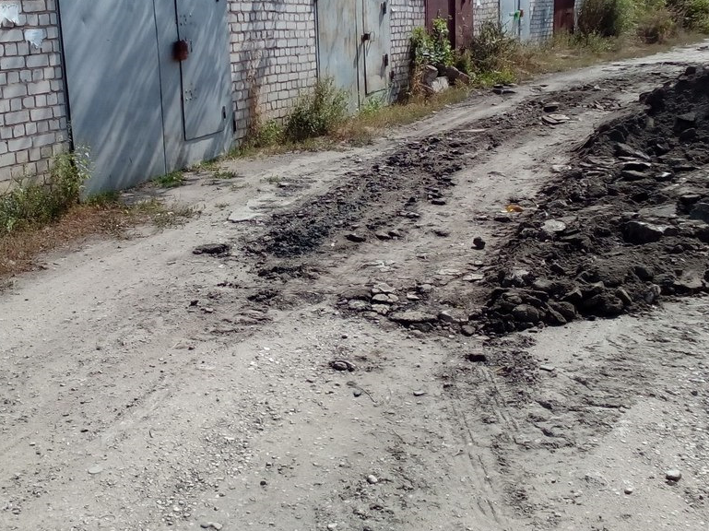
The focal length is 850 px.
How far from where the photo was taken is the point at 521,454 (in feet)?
12.3

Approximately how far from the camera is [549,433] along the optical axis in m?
3.89

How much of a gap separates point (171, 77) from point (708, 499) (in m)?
7.32

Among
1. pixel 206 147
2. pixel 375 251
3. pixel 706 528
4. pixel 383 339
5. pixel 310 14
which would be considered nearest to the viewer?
pixel 706 528

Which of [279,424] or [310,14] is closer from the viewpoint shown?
[279,424]

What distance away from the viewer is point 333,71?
12.9 metres

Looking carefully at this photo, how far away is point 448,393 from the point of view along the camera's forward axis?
427 cm

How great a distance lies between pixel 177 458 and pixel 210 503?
389 mm

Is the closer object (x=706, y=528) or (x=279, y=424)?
(x=706, y=528)

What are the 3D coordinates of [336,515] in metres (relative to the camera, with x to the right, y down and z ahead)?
(-0.07, 0.94, 3.29)

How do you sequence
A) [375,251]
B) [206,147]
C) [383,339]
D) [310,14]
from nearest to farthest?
1. [383,339]
2. [375,251]
3. [206,147]
4. [310,14]

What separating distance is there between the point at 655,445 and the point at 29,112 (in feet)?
19.3

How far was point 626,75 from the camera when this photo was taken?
17189mm

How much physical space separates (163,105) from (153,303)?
13.8 feet

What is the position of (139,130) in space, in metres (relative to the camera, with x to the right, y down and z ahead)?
(-2.29, -1.44, 8.81)

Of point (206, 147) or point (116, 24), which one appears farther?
point (206, 147)

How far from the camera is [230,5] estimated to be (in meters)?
10.3

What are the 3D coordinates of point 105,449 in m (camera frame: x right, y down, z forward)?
(-1.10, 0.81, 3.75)

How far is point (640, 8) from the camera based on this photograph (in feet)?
88.4

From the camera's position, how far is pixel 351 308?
212 inches

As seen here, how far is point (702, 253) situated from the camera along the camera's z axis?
18.9 feet

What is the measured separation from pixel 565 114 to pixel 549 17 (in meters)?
11.8

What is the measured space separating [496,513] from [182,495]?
48.2 inches
